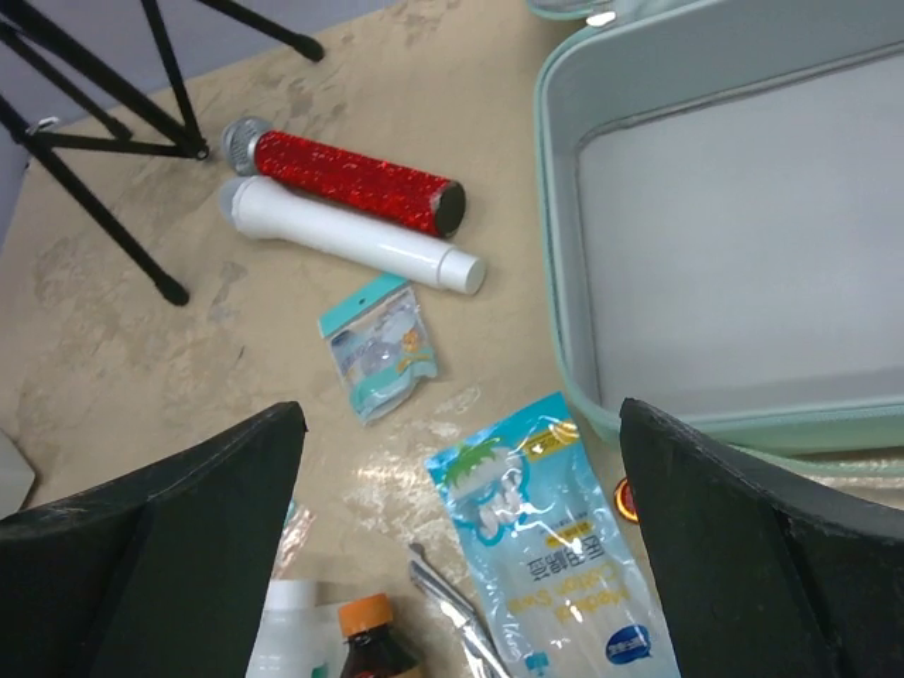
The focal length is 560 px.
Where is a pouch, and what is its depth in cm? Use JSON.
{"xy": [551, 543], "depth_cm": 28.7}
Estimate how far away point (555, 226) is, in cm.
27.4
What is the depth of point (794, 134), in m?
0.32
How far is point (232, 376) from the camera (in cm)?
43.1
